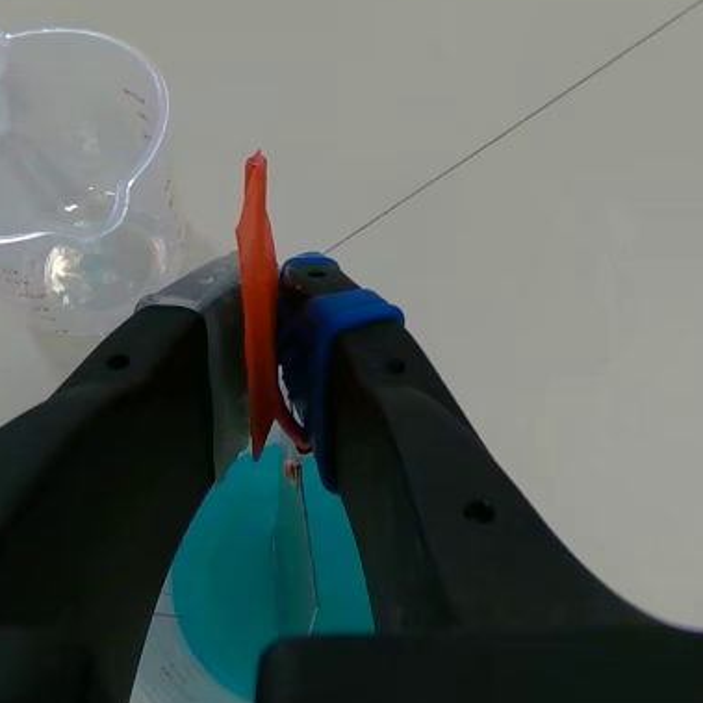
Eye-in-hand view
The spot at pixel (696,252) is 0 millimeters above the table.
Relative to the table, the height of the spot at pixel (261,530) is 18 millimeters.
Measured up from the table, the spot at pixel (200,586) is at 18 millimeters.
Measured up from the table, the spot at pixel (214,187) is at 0 millimeters.
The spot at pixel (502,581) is 210 millimeters above the table.
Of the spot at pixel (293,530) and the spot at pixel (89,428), the spot at pixel (89,428) is higher.
